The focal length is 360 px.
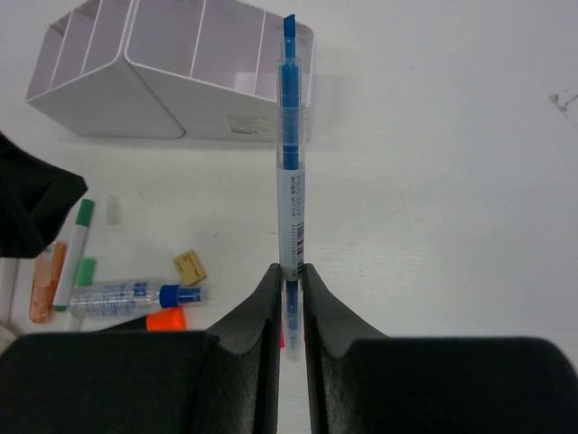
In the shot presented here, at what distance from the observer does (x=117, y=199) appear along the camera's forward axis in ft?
1.301

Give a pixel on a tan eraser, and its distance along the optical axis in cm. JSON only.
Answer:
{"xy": [190, 266], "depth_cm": 35.9}

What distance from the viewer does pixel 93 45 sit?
0.308m

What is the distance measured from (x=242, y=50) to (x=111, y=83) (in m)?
0.118

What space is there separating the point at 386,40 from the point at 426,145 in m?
0.143

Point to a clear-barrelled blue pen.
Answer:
(290, 153)

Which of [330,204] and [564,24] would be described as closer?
[330,204]

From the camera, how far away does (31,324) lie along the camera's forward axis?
36.8cm

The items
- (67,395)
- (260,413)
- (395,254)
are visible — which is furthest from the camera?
(395,254)

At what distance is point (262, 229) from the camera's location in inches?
14.77

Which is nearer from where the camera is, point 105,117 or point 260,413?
point 260,413

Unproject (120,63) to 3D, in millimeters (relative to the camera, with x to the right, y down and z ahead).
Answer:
(-140, -127, 281)

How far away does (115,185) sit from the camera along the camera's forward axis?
40.1cm

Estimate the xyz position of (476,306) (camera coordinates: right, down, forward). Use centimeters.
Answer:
(17.4, 8.0, 34.0)

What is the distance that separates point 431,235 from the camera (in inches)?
14.19

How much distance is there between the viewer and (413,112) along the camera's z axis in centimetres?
39.7

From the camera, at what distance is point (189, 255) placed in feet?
1.187

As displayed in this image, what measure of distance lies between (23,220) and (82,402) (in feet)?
0.749

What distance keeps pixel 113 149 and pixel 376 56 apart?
0.328 meters
